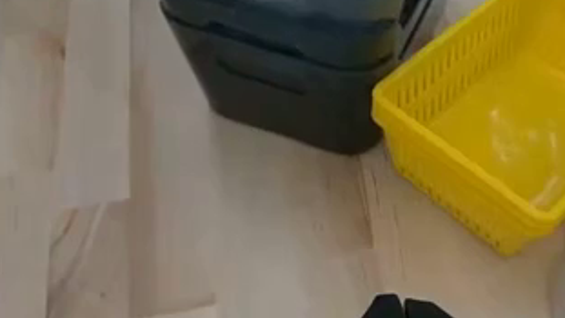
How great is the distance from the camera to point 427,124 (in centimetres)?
36.1

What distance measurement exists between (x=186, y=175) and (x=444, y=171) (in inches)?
6.24

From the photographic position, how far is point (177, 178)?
370mm

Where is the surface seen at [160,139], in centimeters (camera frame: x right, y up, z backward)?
(-7.6, 1.2, -39.0)

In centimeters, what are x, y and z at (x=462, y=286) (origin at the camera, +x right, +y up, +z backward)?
(9.8, -6.9, -30.9)

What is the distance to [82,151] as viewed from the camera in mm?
390

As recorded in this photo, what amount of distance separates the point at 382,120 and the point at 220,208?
0.110 meters

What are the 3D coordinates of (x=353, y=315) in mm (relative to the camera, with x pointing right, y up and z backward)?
(38, -83, -307)

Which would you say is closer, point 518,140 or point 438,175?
point 438,175

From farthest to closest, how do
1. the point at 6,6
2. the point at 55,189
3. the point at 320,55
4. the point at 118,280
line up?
the point at 6,6, the point at 55,189, the point at 118,280, the point at 320,55

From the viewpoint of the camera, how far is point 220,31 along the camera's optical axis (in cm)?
31.4

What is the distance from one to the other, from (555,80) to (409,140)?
142 millimetres

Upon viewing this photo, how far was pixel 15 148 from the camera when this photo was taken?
1.299 ft

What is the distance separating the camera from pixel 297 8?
278mm

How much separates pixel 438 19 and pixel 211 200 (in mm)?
204

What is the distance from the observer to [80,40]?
17.77 inches

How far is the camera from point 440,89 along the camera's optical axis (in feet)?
1.155

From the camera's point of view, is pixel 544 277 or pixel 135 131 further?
pixel 135 131

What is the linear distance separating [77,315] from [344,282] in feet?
0.472

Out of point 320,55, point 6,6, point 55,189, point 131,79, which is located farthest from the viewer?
point 6,6

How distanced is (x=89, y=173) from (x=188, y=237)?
0.080 meters

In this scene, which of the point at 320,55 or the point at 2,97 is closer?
the point at 320,55

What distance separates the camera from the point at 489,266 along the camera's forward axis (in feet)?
1.032
